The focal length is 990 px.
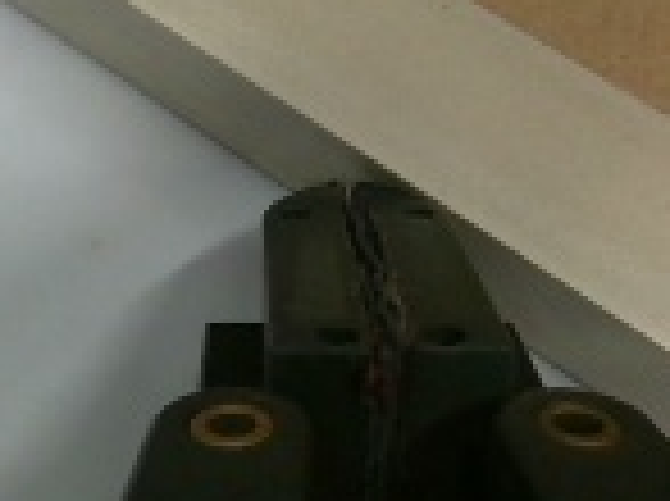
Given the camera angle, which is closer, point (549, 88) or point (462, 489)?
point (462, 489)

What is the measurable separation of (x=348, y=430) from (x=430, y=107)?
1.63 inches

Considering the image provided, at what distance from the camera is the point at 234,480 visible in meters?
0.067

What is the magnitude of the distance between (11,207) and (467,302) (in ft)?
0.212

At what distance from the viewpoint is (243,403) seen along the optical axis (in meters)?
0.075

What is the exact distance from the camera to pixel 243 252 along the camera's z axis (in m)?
0.120

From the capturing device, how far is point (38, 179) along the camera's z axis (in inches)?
4.92

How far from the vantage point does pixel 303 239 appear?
0.095 m

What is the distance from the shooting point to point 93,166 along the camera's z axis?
5.02 inches

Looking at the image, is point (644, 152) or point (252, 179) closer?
point (644, 152)

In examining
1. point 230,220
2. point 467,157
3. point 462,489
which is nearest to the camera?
point 462,489

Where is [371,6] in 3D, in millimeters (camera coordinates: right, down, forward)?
(4, -28, 113)

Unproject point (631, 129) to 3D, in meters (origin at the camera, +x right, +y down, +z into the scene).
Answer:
(0.032, -0.013, 0.109)

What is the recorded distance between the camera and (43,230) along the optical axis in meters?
0.122

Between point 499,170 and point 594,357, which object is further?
point 594,357

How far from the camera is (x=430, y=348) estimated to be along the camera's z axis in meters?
0.078

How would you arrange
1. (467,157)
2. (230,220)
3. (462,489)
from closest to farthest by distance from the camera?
(462,489) → (467,157) → (230,220)

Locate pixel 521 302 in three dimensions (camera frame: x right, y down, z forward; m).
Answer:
(0.021, 0.006, 0.117)

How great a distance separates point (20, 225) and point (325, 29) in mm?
45

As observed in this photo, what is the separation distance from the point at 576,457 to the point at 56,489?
0.063m

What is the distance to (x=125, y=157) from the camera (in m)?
0.129

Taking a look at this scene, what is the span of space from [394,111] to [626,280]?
3.6 centimetres

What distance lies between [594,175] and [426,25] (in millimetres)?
25
